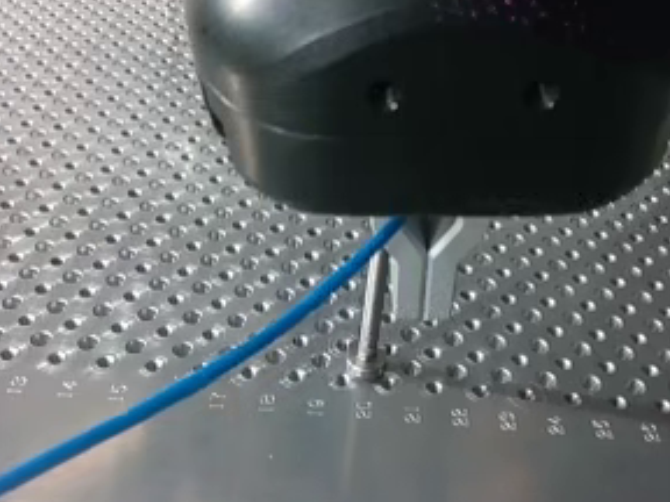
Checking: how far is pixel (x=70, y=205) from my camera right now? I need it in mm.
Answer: Pixel (x=70, y=205) sits about 382mm away.
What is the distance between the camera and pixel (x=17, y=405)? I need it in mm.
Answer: Depth: 282mm.
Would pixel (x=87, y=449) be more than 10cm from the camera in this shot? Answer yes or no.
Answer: yes
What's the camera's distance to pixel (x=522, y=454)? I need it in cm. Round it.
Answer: 28cm.
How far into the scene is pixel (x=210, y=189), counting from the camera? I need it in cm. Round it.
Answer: Looks like 40cm.
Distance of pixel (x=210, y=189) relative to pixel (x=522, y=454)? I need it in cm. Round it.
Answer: My estimate is 22cm.
